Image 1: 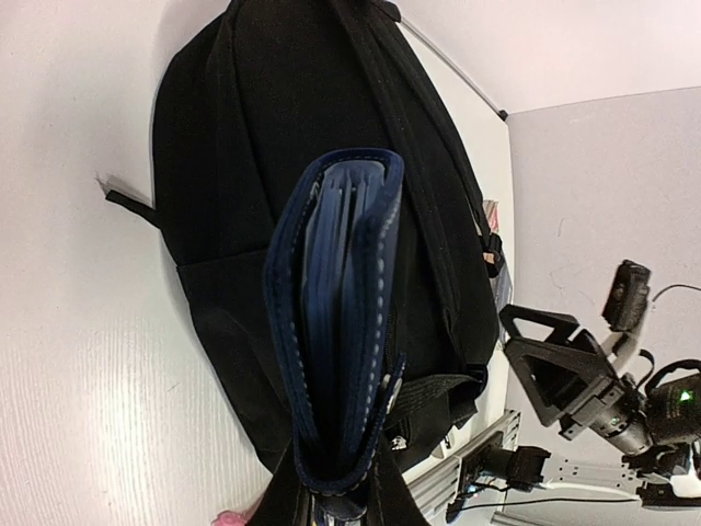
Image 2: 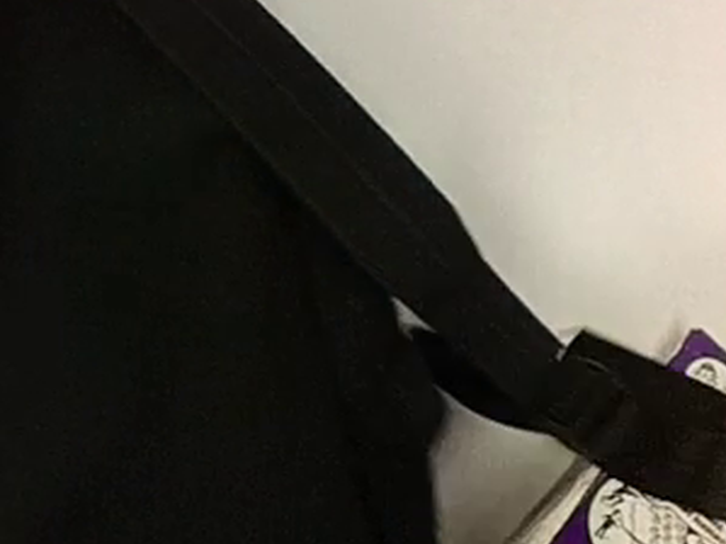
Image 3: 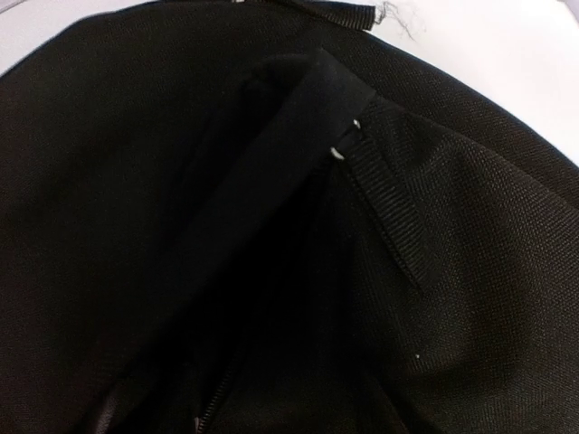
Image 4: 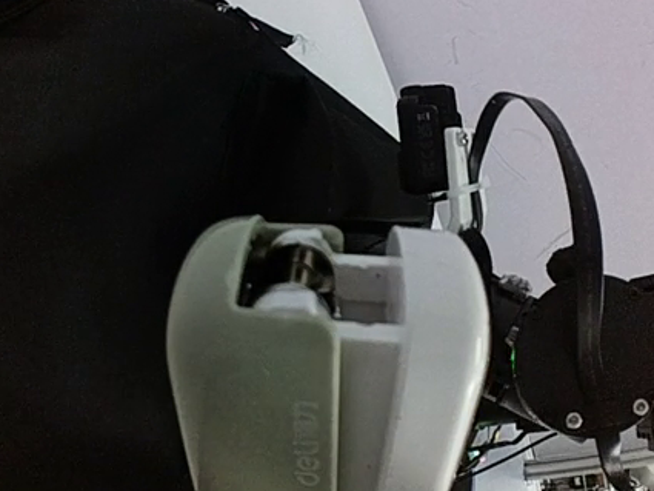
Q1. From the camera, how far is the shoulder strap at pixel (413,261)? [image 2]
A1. 25.3 centimeters.

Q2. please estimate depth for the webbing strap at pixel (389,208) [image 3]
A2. 8.2 centimeters.

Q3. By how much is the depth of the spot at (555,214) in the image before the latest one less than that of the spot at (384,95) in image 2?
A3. 34.9 centimeters.

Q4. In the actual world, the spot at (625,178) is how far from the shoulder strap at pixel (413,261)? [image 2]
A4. 18.4 centimeters.

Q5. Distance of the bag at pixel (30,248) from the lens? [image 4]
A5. 18.8 centimeters.

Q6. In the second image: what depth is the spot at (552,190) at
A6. 38.9 centimeters.

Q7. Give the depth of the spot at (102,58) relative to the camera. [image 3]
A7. 10.6 centimeters.

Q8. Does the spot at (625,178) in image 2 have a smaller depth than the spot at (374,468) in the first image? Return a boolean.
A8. False

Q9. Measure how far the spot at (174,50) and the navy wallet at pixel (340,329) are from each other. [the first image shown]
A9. 30.2 centimeters.

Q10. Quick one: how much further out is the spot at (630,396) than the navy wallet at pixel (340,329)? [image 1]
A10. 18.0 centimeters.

